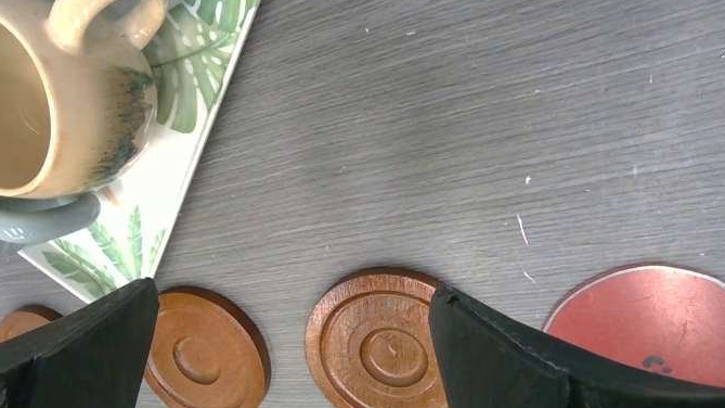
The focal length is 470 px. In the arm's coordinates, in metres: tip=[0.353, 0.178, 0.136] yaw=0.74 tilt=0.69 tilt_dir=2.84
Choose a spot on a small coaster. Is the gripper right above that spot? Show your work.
Small coaster: pixel (655, 316)
Spot straight below the gripper: (379, 208)
Error right in the picture ≈ 0.137 m
Error up in the picture ≈ -0.043 m
Picture right, in the arm's axes = (cos(yaw), sin(yaw)) = (cos(0.74), sin(0.74)) = (0.738, 0.674)
Picture up, in the arm's axes = (-sin(yaw), cos(yaw)) = (-0.674, 0.738)
Move = error right * picture right + error up * picture up = 0.137 * (0.738, 0.674) + (-0.043) * (-0.674, 0.738) = (0.130, 0.061) m
New position = tip + move = (0.353, 0.178) + (0.130, 0.061) = (0.483, 0.239) m
Length of the move = sqrt(0.130^2 + 0.061^2) = 0.144 m
Lined up (within 0.02 m)? 0.144 >= 0.02, so no
